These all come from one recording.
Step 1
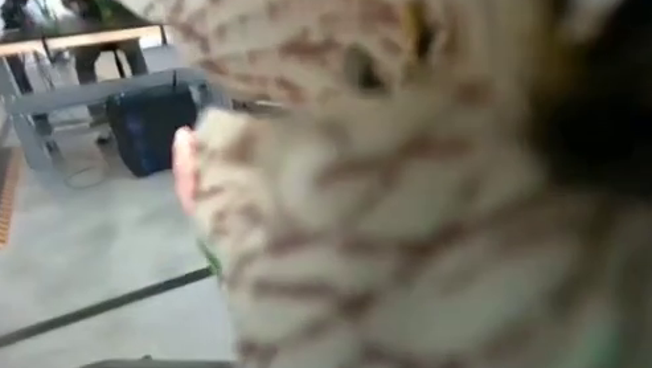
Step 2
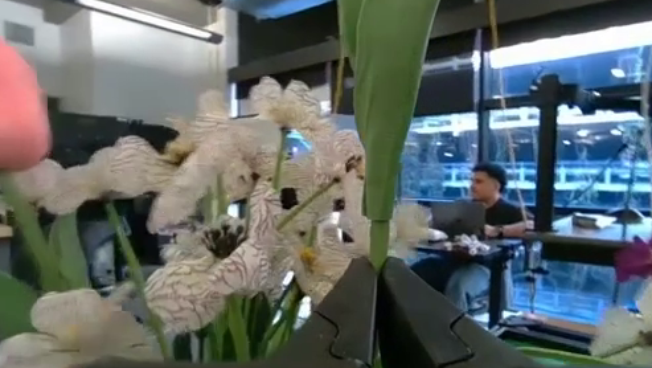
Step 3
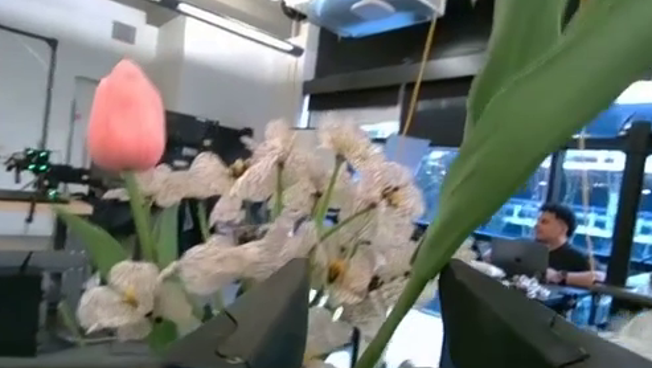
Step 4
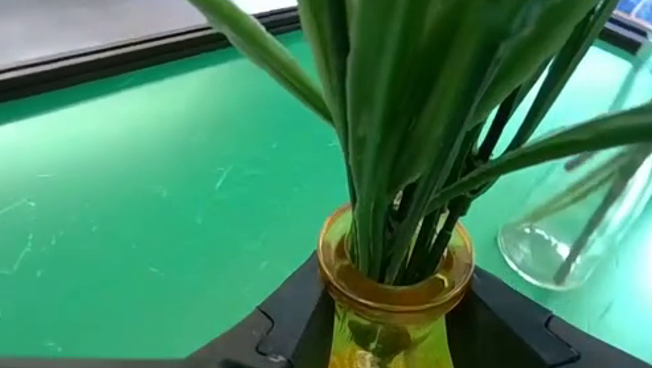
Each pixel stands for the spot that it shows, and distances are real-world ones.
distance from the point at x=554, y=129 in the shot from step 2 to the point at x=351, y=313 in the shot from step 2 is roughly 1.18 m
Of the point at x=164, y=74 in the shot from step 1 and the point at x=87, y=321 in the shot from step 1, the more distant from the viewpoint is the point at x=164, y=74 in the shot from step 1.
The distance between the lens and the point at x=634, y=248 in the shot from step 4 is 0.27 m.
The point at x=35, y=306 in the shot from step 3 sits 2.21 m from the camera.
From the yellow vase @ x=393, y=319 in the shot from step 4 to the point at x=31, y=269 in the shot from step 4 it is 0.20 m.
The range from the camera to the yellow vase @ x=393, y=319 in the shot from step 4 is 0.08 m.
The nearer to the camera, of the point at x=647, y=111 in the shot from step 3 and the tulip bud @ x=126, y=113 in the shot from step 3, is the tulip bud @ x=126, y=113 in the shot from step 3.
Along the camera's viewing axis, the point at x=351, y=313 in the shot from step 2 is 0.07 m out.
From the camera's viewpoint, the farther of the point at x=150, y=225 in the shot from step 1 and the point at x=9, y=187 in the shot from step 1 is the point at x=9, y=187 in the shot from step 1.
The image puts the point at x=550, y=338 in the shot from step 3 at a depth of 0.06 m.
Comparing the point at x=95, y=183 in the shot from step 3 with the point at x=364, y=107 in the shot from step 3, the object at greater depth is the point at x=364, y=107 in the shot from step 3.
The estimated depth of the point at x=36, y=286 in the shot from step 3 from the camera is 2.21 m.
